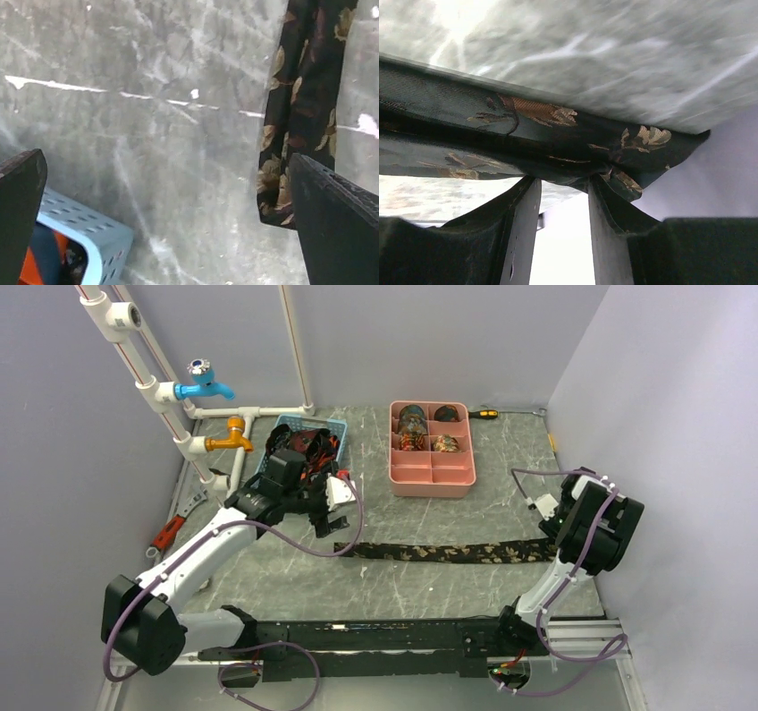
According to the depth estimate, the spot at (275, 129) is 30 cm from the camera.
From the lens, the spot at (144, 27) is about 34 cm away.
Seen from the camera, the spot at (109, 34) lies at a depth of 35 cm.
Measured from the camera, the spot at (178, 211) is 33 cm away.
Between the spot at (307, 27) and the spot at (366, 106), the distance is 7 cm.
